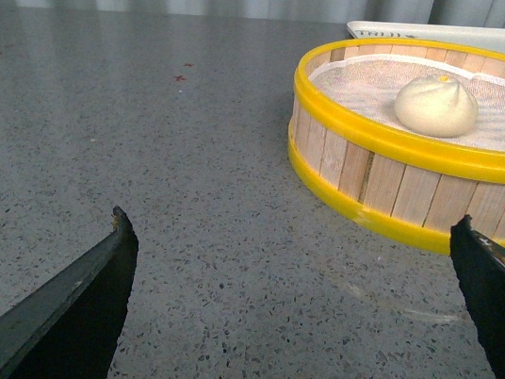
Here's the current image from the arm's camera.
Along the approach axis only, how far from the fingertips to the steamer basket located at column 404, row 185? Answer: 9.1cm.
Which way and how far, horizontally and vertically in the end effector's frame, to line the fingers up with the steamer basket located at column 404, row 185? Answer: 7.1cm to the right, 4.5cm down.
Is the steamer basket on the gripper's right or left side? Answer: Right.
